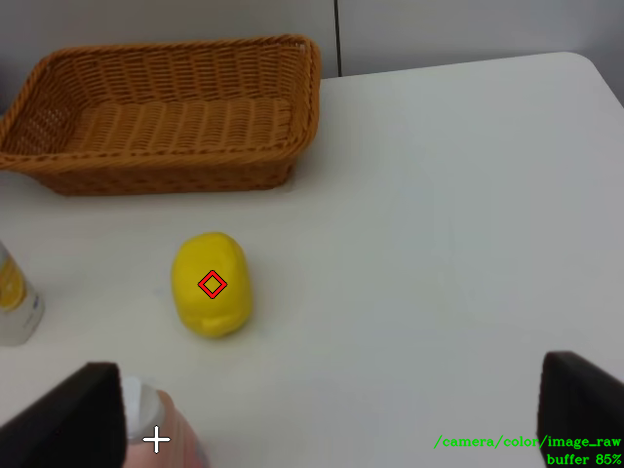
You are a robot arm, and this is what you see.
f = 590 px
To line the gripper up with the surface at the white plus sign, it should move 7.7 cm left and 13.5 cm down.
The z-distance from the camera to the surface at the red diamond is 41.0 cm.
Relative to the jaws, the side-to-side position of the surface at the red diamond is 6.5 cm left.
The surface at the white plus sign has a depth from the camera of 29.9 cm.
